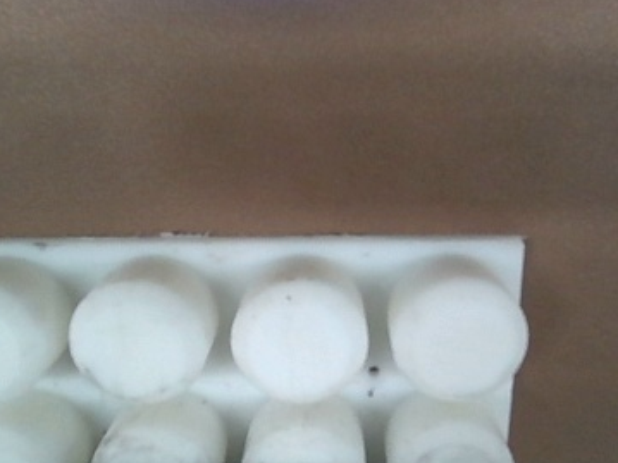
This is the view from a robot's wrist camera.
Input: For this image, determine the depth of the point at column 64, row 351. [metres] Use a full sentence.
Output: Measured from the camera, the point at column 64, row 351 is 0.149 metres away.
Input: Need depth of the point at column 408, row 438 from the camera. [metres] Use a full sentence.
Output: The point at column 408, row 438 lies at roughly 0.141 metres from the camera.
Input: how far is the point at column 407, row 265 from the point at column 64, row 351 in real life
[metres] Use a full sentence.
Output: distance from the point at column 64, row 351 to the point at column 407, row 265 is roughly 0.078 metres
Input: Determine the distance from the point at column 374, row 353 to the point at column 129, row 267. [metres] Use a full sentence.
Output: The point at column 129, row 267 lies at a distance from the point at column 374, row 353 of about 0.057 metres.
